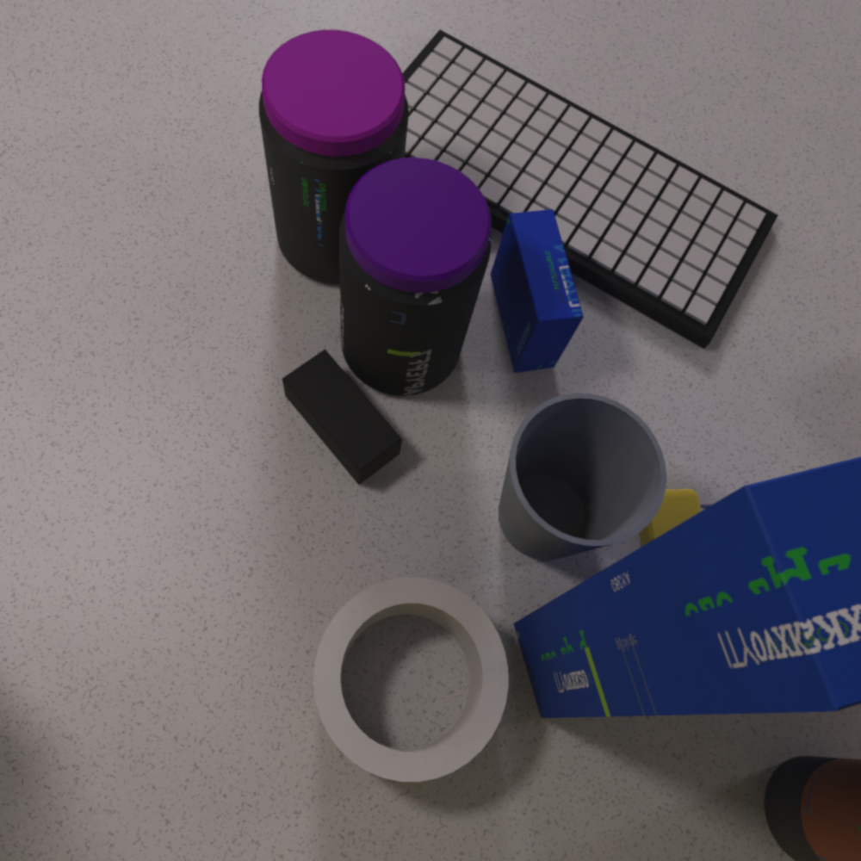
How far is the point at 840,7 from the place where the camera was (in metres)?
0.70

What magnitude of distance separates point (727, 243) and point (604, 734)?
1.160 feet

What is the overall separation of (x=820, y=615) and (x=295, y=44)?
0.39m

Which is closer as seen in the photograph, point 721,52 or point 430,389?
point 430,389

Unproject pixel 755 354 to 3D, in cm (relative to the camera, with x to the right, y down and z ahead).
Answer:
(23.3, -5.5, 56.6)

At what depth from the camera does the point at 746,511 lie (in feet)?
0.67

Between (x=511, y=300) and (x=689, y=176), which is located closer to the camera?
(x=511, y=300)

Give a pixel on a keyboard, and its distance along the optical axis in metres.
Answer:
(591, 184), 0.584 metres

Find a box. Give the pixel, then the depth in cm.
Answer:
(716,611), 22.9 cm

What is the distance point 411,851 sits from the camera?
1.424 ft

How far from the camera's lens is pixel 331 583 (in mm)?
480

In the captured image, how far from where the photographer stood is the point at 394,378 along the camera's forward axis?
1.624 ft

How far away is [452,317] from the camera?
0.43 meters

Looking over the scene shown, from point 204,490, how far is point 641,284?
12.91 inches

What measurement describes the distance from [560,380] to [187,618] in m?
0.28

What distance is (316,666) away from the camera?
41.7 centimetres

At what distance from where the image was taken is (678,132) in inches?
24.80

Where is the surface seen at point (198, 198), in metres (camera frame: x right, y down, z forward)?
(-0.166, -0.166, 0.565)

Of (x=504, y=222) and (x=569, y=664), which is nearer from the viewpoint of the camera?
(x=569, y=664)
